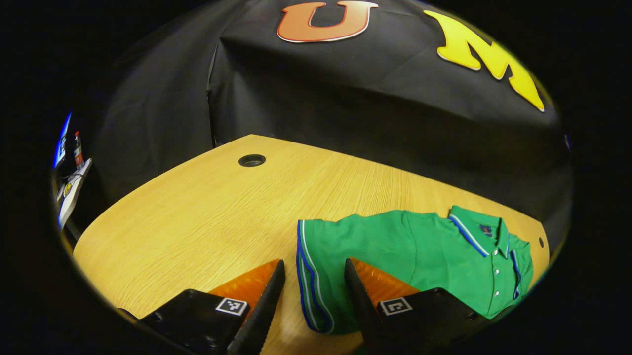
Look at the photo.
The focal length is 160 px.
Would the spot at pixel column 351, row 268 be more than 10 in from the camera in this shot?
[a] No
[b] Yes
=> [a] No
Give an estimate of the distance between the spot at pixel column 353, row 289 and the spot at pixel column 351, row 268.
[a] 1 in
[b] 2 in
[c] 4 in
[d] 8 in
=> [a] 1 in
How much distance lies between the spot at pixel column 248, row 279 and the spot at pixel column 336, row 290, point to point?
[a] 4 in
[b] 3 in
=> [b] 3 in
